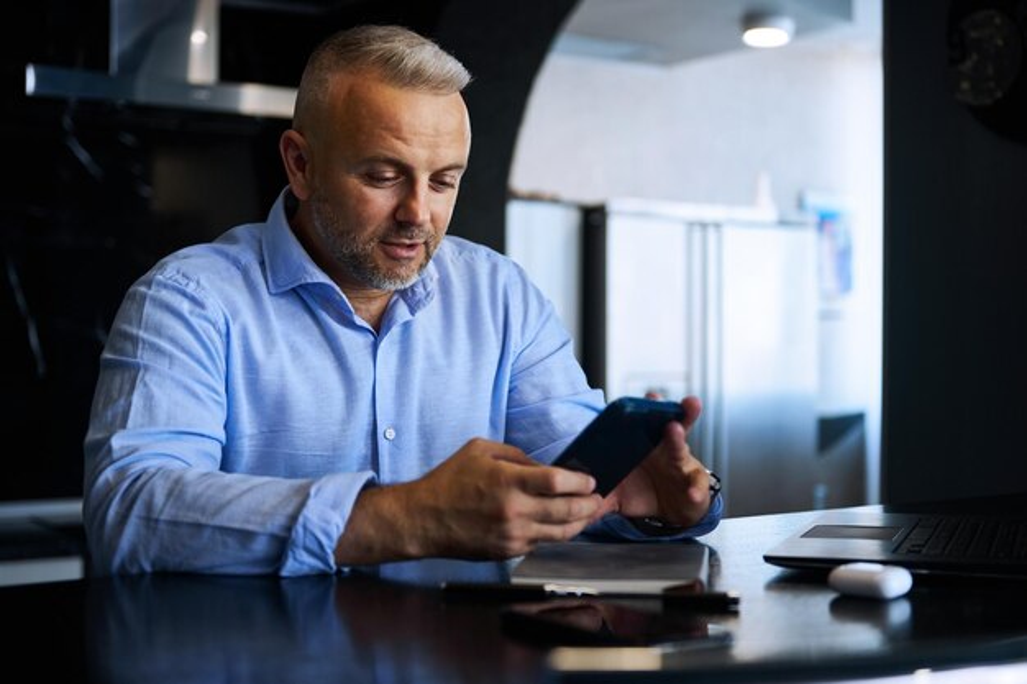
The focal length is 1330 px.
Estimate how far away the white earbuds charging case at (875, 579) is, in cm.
127.9
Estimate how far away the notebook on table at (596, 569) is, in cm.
133.5
